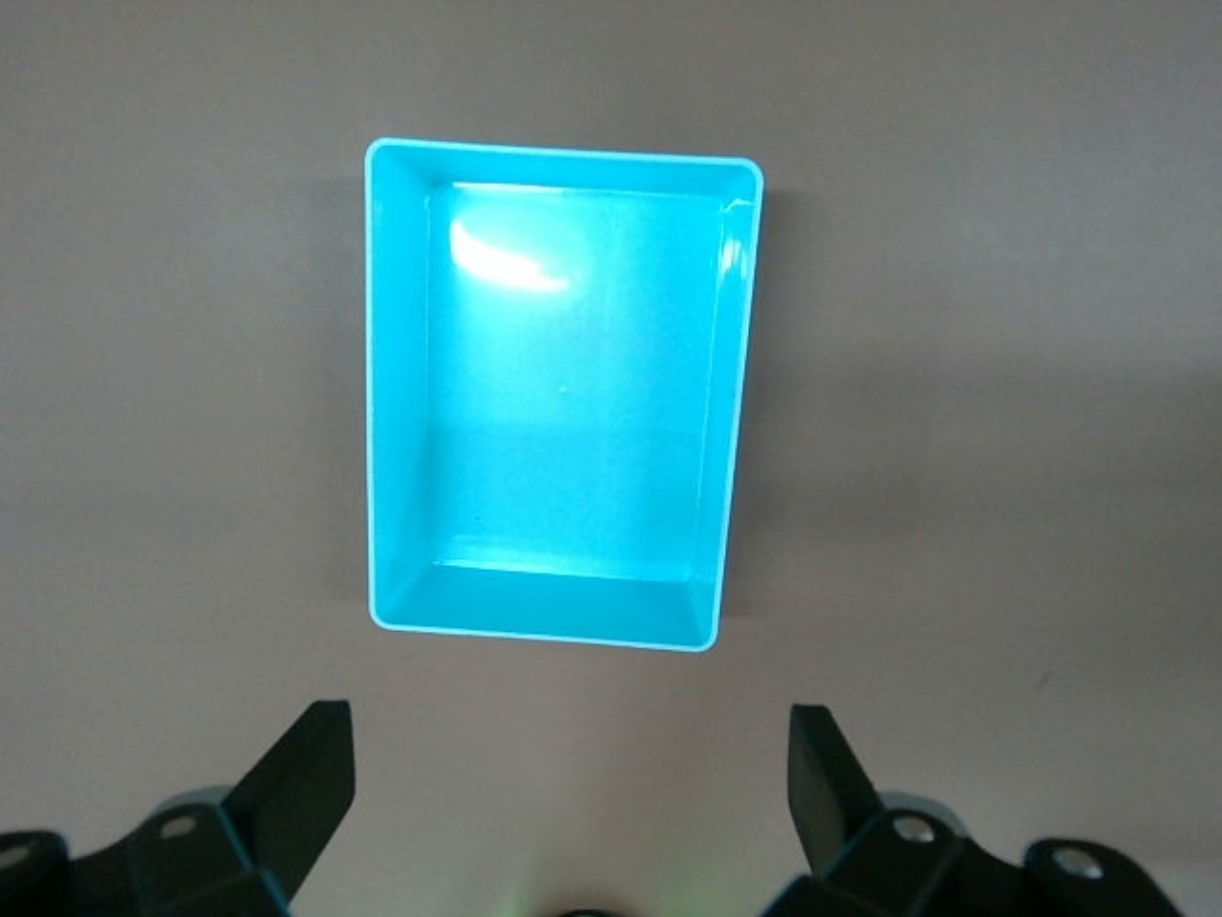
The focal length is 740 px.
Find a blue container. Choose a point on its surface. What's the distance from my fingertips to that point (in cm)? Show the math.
Where the fingertips would meet: at (570, 746), depth ≈ 16.4 cm
Blue container: at (562, 291), depth ≈ 55.8 cm
Ahead = object depth - fingertip depth = 55.8 - 16.4 = 39.4 cm
Right of the fingertips ≈ -3.1 cm
Down from the fingertips ≈ -19.4 cm
Distance = √(ahead² + right² + down²) = √(39.4² + (-3.1)² + (-19.4)²) = 44.0 cm
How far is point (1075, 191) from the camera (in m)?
0.533
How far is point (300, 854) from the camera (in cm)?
12.9
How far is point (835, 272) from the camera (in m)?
0.550
